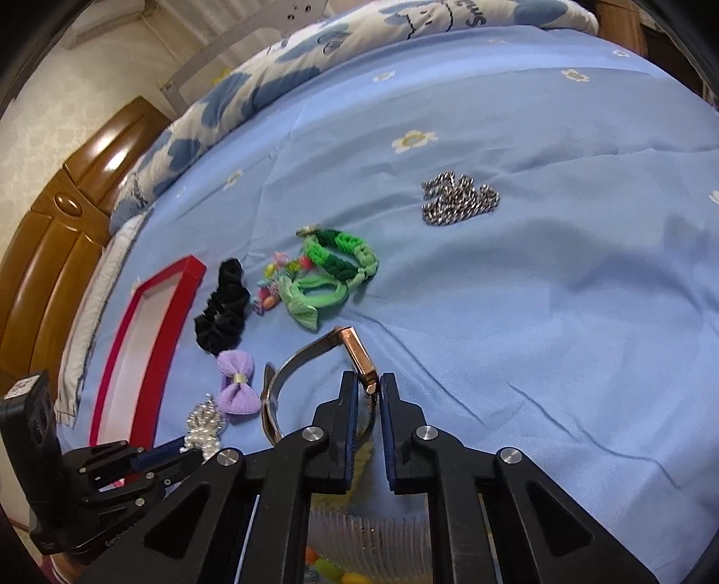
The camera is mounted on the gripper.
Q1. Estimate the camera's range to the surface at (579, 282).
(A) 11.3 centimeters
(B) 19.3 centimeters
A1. (A) 11.3 centimeters

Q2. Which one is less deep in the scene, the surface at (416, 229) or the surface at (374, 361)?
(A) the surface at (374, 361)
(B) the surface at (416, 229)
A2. (A) the surface at (374, 361)

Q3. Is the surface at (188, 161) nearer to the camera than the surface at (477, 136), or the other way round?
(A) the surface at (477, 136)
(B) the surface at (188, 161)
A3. (A) the surface at (477, 136)

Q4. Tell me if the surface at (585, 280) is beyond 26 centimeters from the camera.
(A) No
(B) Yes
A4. (A) No

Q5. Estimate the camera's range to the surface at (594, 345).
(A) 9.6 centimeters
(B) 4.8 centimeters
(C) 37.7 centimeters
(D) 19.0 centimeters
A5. (A) 9.6 centimeters

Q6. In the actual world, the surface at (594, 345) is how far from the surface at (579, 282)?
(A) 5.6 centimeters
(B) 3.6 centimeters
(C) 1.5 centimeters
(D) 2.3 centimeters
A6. (B) 3.6 centimeters

